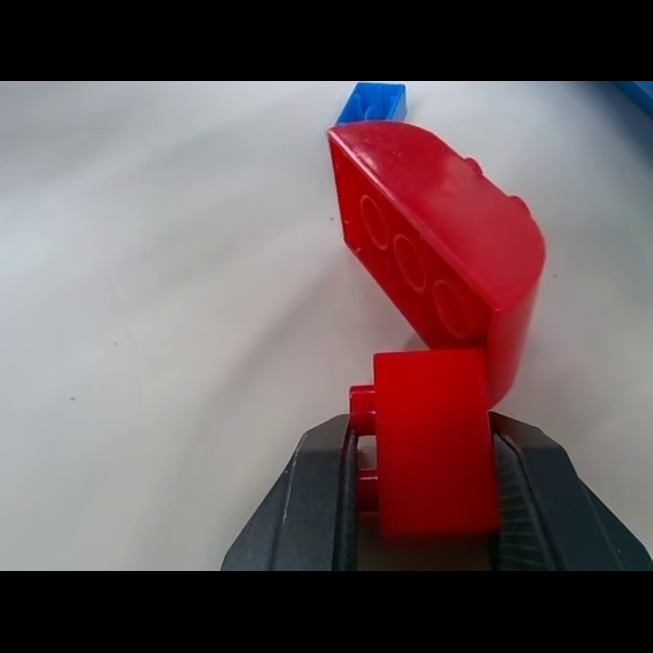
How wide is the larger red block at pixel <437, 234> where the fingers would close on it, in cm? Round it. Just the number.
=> 3
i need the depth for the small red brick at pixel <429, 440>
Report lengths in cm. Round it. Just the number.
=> 8
